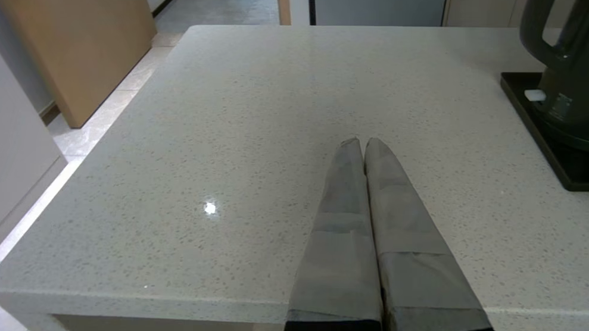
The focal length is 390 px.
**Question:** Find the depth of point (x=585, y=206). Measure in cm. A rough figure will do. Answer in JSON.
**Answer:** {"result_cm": 38}

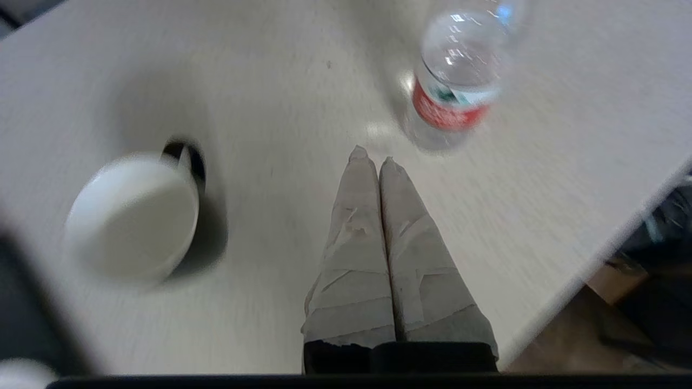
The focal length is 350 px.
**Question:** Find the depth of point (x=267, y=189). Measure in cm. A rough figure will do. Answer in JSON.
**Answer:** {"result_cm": 32}

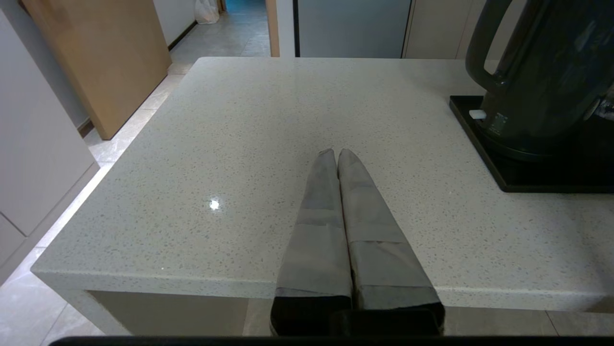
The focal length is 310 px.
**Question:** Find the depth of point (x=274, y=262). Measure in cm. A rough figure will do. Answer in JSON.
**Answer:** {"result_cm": 35}

